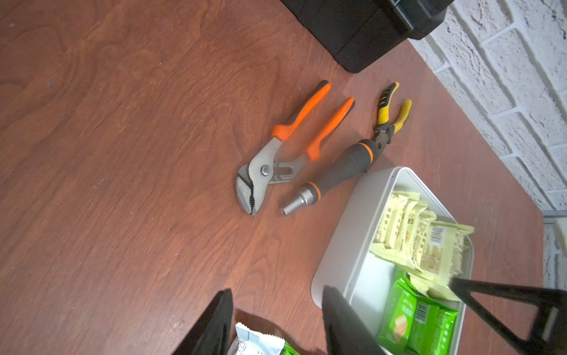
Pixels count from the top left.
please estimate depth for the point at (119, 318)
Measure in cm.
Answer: 15.9 centimetres.
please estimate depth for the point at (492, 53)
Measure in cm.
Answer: 36.9 centimetres.
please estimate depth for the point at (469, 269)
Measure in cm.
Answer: 27.5 centimetres.
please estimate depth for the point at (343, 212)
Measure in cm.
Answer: 26.5 centimetres.
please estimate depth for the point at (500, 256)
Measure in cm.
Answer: 44.2 centimetres.
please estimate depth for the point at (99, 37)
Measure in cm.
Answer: 17.5 centimetres.
